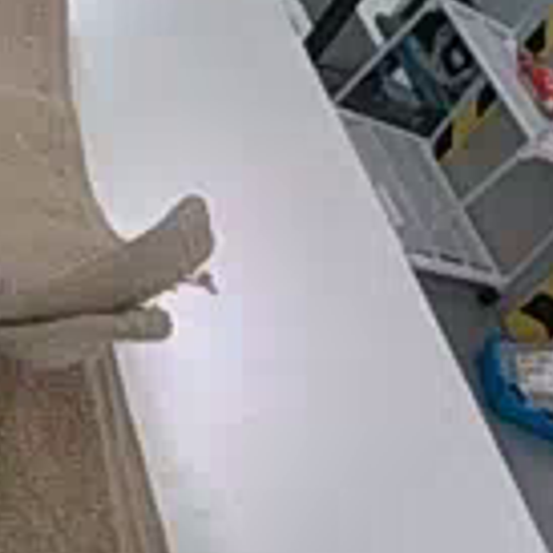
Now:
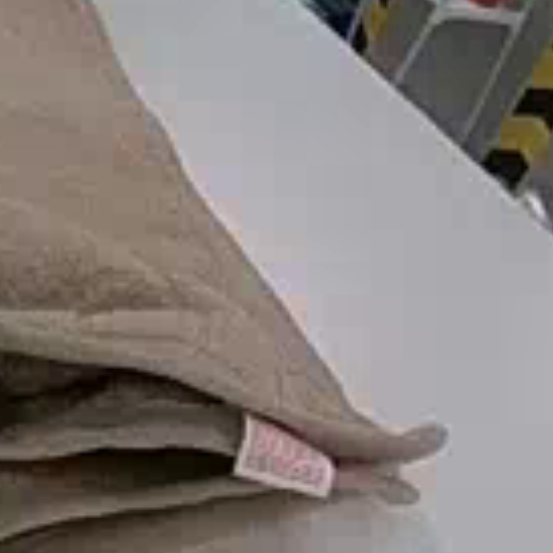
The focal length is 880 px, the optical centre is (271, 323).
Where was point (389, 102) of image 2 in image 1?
[428, 354]
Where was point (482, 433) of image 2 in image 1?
out of view
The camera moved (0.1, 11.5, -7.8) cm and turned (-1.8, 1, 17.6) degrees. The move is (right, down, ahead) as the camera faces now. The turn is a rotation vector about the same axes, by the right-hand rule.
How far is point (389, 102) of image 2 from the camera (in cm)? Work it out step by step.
Same point in image 1: (428, 354)
Lens distortion: small
Without the rotation = (428, 354) rotated by (1.8, -1, -17.6) degrees = (410, 280)
Shift in y = 280 - 102 = 178 px
Pixels from centre = 280 - 323 = -43 px
Depth = (focal length · move down - pixels from centre · move ahead) / shift = (880 · 11.5 - (-43) · (-7.8)) / 178 = (10120 - 335.4) / 178 = 9784.6 / 178 = 55.0 cm
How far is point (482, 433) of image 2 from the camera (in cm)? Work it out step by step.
Same point in image 1: out of view, so can't triangulate
Estimated depth ≈ 34.3 cm
